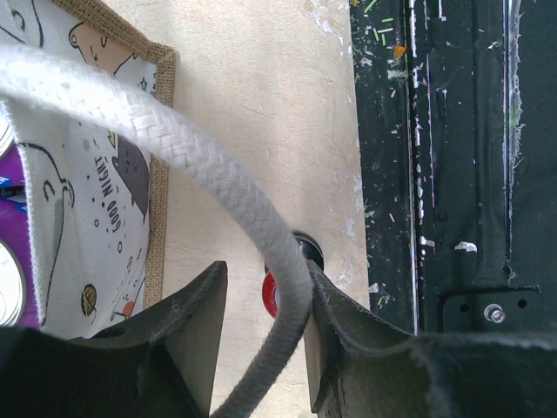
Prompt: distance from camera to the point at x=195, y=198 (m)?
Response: 0.243

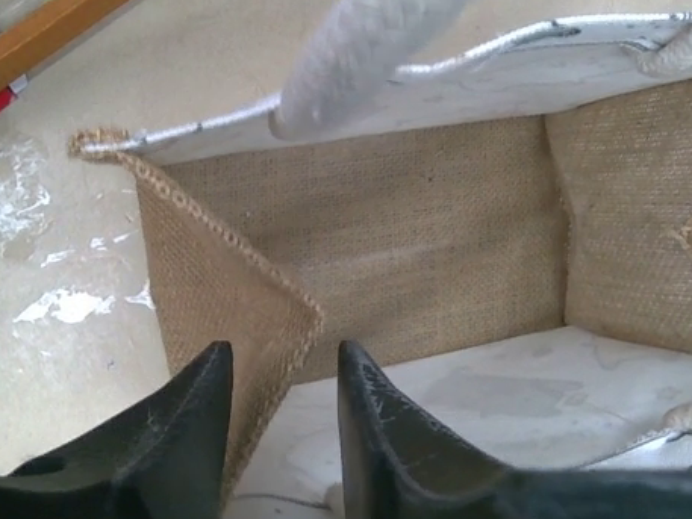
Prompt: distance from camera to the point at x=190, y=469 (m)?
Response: 0.082

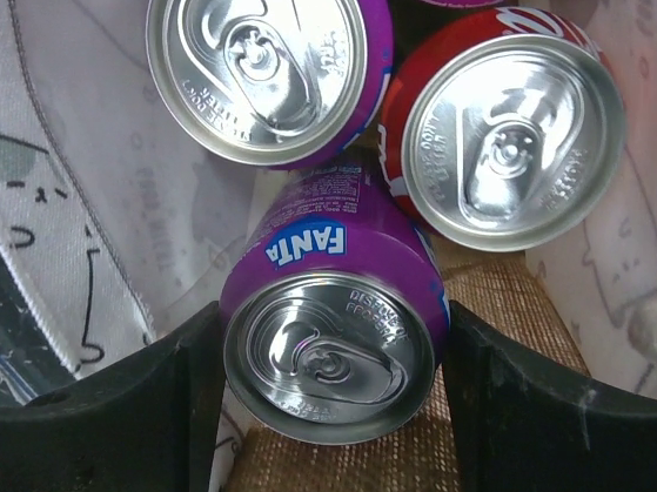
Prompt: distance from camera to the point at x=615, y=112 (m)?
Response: 0.108

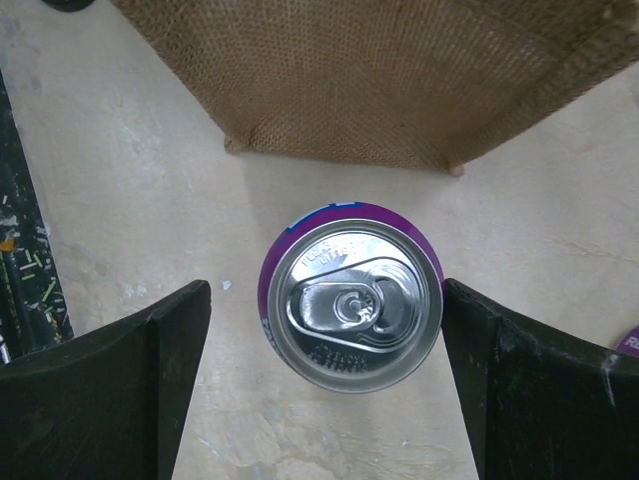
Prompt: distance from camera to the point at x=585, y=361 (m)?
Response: 0.072

